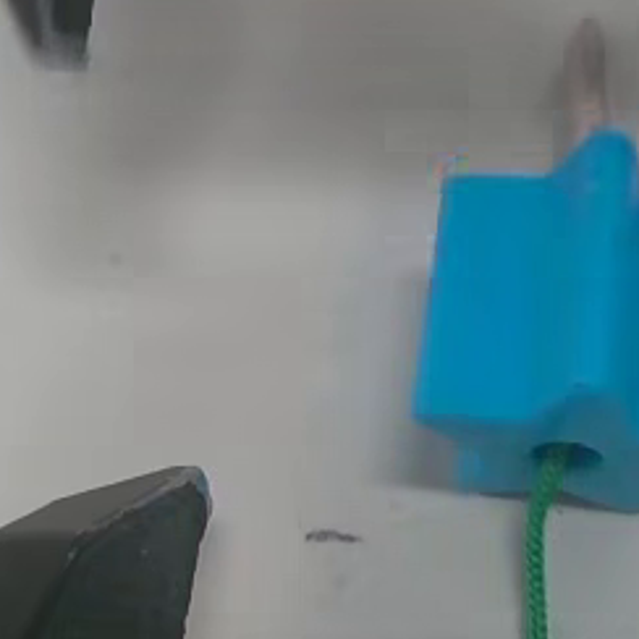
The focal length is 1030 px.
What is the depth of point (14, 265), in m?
0.12
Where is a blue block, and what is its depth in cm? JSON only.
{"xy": [582, 326], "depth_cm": 8.9}
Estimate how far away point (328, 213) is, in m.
0.12
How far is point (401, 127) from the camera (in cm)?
13.1
